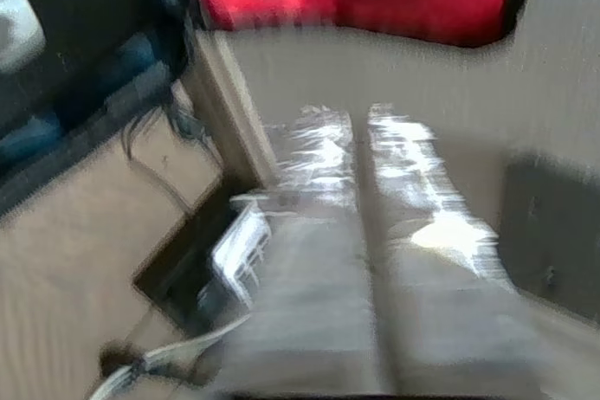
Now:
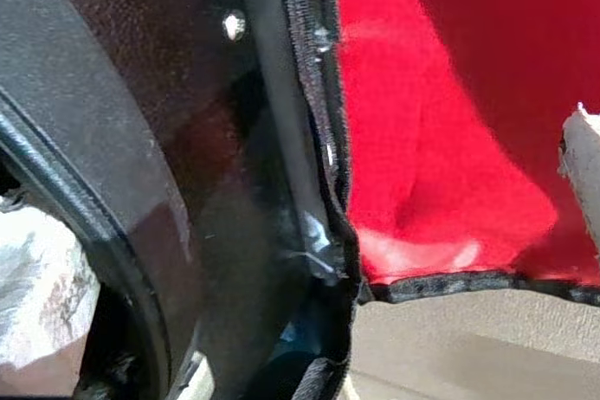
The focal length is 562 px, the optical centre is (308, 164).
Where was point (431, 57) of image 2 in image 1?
out of view
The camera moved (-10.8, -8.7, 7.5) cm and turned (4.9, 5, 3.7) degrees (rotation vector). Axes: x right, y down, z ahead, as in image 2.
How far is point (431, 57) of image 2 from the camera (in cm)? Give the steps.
In image 1: out of view, so can't triangulate
Depth by eye ≈ 19.0 cm
